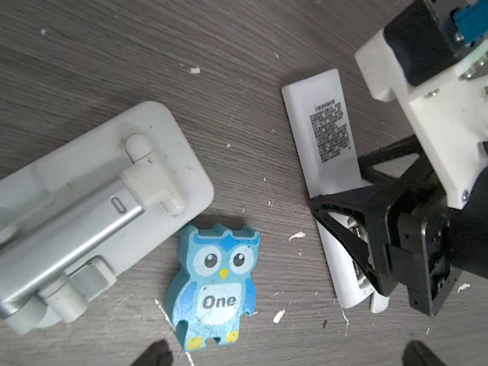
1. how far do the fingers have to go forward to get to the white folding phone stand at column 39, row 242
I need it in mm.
48 mm from the fingertips.
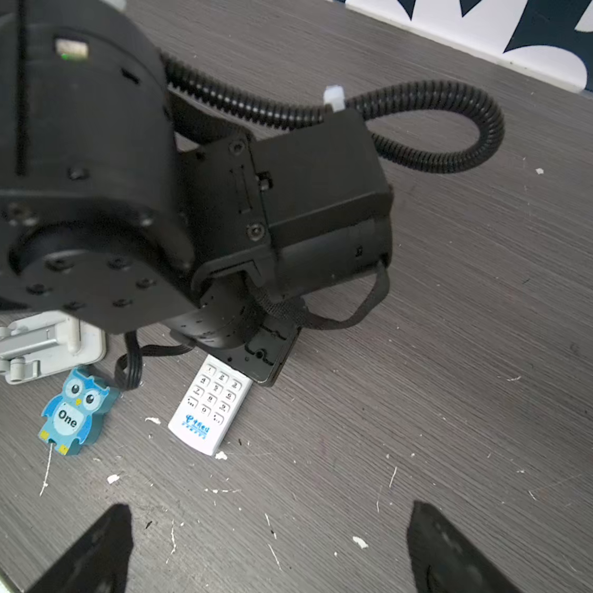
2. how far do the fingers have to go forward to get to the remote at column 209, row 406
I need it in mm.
195 mm from the fingertips.
